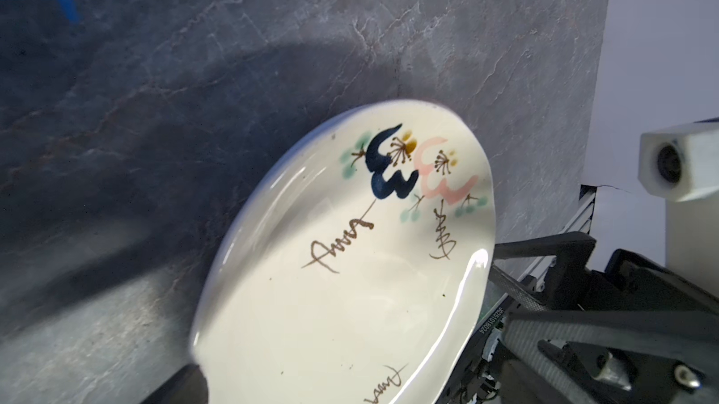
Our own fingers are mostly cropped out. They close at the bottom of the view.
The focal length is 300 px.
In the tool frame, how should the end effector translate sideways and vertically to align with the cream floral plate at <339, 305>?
Left: 0.2 centimetres; down: 2.7 centimetres.
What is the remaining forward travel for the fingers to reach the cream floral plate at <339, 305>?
Roughly 6.1 centimetres.
